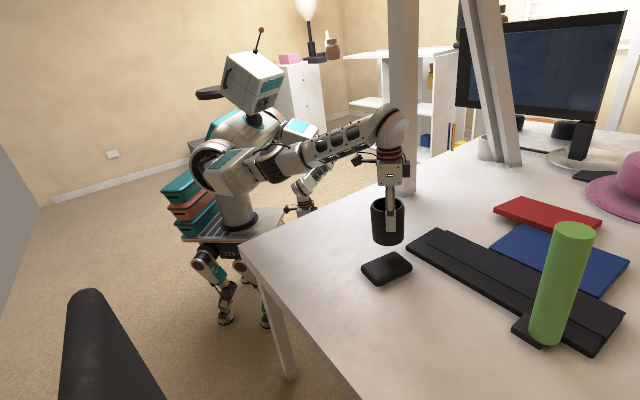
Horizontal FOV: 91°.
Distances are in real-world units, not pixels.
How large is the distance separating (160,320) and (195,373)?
493mm

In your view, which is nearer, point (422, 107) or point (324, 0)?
point (422, 107)

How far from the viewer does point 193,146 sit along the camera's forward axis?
3938 millimetres

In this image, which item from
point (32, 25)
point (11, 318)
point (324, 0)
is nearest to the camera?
point (11, 318)

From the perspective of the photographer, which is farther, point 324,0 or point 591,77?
point 324,0

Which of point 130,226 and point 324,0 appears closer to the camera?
point 130,226

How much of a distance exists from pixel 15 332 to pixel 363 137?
248.3 centimetres

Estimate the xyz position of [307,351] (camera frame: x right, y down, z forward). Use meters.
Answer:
(-0.062, 0.746, 1.548)

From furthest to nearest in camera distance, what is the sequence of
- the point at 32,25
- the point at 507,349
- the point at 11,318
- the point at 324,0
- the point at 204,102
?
1. the point at 324,0
2. the point at 204,102
3. the point at 32,25
4. the point at 11,318
5. the point at 507,349

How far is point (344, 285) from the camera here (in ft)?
2.881

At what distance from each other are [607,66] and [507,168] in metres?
0.476

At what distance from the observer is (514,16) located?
303.5 centimetres

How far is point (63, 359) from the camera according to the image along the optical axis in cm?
40.4

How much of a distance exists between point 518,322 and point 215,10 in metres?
4.597

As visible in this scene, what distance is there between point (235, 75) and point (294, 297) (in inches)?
33.03

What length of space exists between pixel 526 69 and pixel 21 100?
14.644 feet

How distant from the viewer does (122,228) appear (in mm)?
2939

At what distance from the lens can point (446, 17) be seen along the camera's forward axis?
11.771ft

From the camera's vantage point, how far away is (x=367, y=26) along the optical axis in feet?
15.104

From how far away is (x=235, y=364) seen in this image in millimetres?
1537

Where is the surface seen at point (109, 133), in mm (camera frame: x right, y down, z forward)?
(-2538, -802, 3791)

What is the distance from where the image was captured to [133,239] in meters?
2.733

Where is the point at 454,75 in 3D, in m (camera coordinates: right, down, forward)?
(1.284, -1.188, 3.001)
